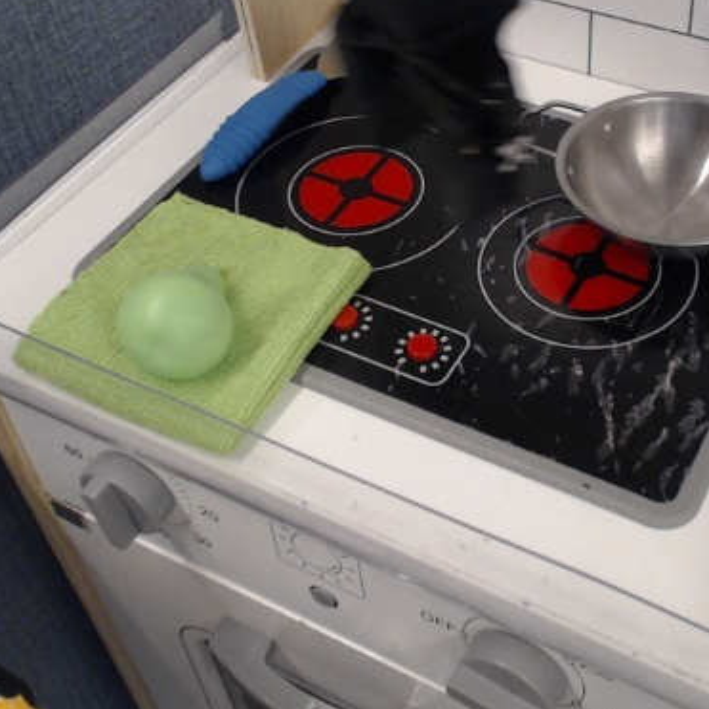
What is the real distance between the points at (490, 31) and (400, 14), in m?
0.030
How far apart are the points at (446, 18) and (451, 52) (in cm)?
1.3
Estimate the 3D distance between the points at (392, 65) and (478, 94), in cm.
6.4
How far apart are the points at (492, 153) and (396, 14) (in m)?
0.053
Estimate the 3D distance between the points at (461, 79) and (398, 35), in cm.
3.1
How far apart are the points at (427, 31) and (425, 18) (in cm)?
0.5
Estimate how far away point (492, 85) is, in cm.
35.4
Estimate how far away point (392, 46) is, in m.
0.377
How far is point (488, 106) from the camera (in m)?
0.361
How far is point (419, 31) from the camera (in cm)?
37.0
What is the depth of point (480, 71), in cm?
35.9
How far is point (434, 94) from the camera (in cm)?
38.7
